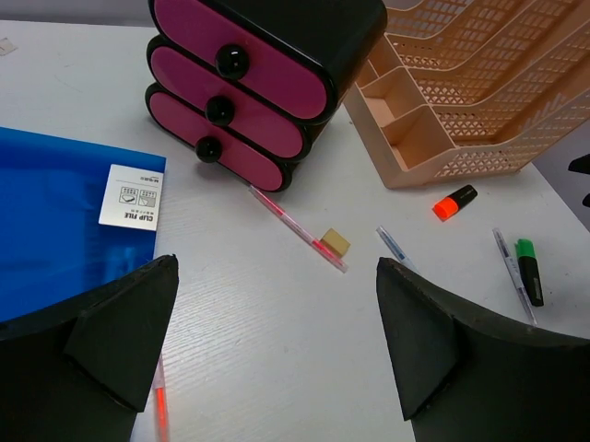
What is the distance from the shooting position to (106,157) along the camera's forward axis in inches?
14.98

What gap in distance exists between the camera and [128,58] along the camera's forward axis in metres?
0.49

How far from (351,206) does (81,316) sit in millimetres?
430

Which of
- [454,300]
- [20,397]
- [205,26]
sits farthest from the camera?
[205,26]

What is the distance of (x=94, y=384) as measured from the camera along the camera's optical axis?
0.09 meters

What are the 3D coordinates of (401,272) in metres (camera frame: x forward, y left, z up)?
(0.122, -0.038, -0.016)

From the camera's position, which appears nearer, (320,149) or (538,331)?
(538,331)

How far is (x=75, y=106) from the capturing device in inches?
16.53

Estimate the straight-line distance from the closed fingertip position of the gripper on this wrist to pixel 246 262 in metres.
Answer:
0.25

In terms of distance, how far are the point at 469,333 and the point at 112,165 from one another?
0.38 m

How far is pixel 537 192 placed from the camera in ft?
2.19

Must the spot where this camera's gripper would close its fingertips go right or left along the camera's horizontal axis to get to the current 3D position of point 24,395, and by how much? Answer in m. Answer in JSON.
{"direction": "left", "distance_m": 0.043}

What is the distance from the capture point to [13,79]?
0.41m

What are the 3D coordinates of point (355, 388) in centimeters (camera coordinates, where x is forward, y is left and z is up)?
(36.6, -6.8, -16.6)

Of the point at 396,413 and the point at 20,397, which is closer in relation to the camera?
the point at 20,397

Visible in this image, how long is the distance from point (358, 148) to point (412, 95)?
0.12 metres

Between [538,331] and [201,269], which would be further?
[201,269]

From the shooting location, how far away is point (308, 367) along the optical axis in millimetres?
361

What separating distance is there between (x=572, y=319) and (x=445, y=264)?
0.22 metres

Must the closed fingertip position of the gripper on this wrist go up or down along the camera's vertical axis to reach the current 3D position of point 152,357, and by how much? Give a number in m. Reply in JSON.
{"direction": "down", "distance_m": 0.029}

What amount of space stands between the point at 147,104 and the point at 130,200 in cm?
13.0

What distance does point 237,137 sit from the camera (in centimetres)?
39.8

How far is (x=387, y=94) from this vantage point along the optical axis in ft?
1.93

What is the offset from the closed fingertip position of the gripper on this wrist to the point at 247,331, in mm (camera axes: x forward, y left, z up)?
(208, 35, -90)

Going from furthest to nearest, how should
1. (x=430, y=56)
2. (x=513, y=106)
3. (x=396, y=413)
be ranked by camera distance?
(x=430, y=56) > (x=513, y=106) > (x=396, y=413)

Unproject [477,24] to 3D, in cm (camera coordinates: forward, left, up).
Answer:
(63.8, -33.9, 35.7)

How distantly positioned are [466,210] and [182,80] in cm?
45.8
